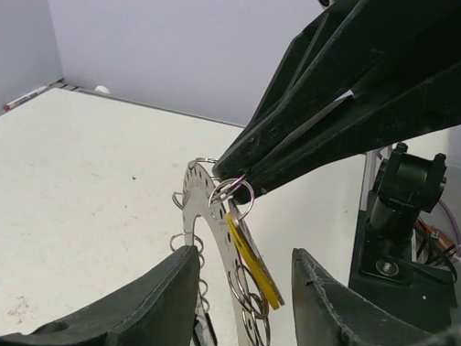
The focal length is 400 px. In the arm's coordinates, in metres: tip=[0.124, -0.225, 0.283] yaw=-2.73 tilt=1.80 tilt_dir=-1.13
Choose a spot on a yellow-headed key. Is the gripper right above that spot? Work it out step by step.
Yellow-headed key: at (256, 264)
Where the gripper would land: (243, 253)
Error right in the picture ≈ 0.004 m
Error up in the picture ≈ -0.005 m
Picture right, in the arm's axes = (cos(yaw), sin(yaw)) = (cos(-2.73), sin(-2.73)) = (-0.916, -0.400)
Picture up, in the arm's axes = (-sin(yaw), cos(yaw)) = (0.400, -0.916)
Move = error right * picture right + error up * picture up = 0.004 * (-0.916, -0.400) + (-0.005) * (0.400, -0.916) = (-0.006, 0.003) m
Goal = tip + move = (0.124, -0.225) + (-0.006, 0.003) = (0.118, -0.222) m
Distance to move = sqrt((-0.006)^2 + 0.003^2) = 0.007 m
Lined up (within 0.02 m)? 0.007 < 0.02, so yes
